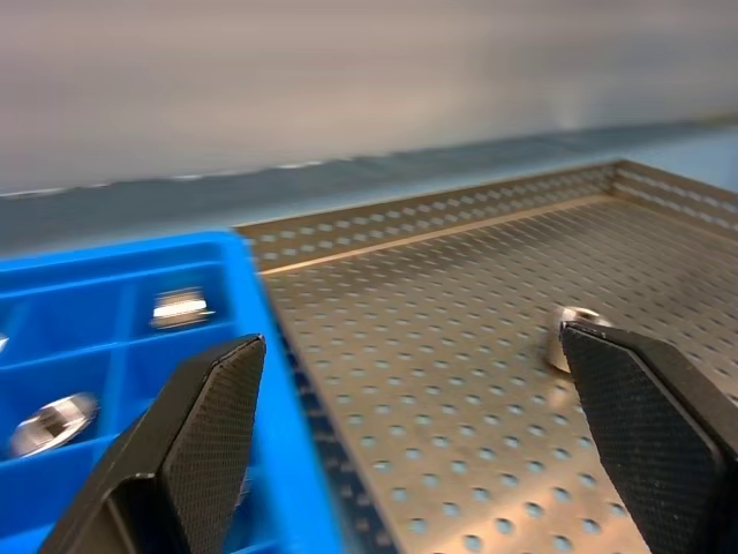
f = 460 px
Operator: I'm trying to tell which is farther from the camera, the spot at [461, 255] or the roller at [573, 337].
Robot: The spot at [461, 255].
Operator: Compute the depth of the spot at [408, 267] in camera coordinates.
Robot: 13.6 inches.
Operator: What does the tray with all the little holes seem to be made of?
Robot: It seems to be made of metal.
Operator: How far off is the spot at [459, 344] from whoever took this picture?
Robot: 10.9 inches.
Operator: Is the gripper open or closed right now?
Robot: The gripper is open, with a wide gap between its fingers.
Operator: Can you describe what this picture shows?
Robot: Two dark gripper fingers reach over a perforated tray holding a small shiny cylindrical part, next to a blue divided bin with more shiny parts in it.
